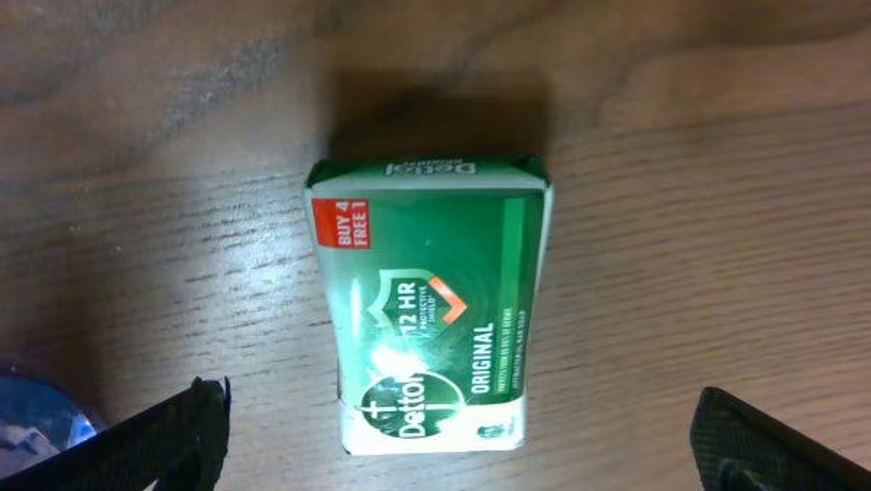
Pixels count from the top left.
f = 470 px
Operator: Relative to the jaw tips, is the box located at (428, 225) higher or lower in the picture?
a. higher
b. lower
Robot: a
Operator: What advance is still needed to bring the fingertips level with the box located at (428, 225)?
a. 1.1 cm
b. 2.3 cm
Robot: b
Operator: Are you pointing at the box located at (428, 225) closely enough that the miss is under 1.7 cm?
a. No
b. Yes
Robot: a
